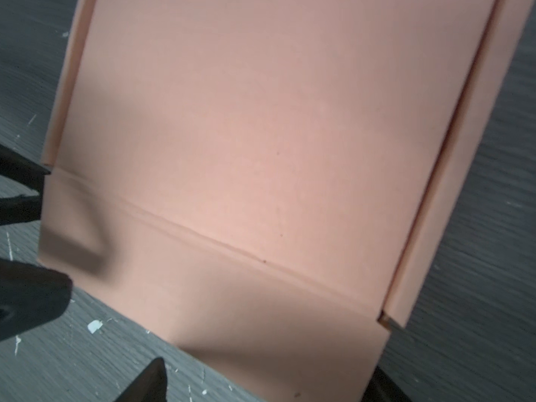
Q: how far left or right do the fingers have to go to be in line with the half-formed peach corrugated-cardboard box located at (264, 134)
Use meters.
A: 0.002 metres to the right
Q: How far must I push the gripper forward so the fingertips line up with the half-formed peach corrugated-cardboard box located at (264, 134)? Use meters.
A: 0.024 metres
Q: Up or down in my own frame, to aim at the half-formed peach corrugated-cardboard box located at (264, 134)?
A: Up
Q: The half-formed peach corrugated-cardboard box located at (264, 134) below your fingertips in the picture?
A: No
